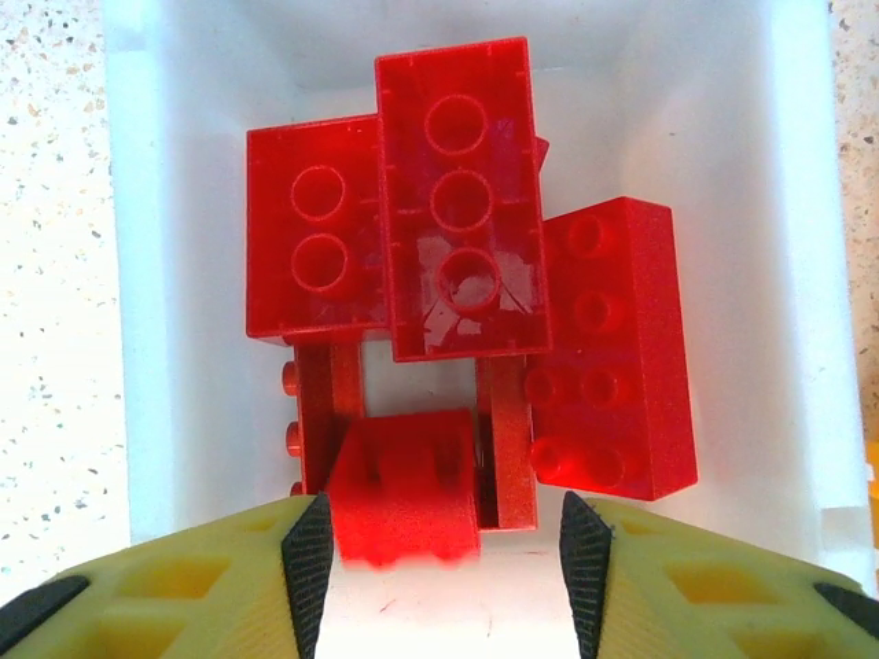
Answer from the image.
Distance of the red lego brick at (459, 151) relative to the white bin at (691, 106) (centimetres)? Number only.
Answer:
5.1
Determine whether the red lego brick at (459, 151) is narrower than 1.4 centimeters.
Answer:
nope
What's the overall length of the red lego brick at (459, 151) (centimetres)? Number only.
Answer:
6.3
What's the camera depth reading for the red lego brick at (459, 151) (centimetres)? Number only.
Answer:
10.4
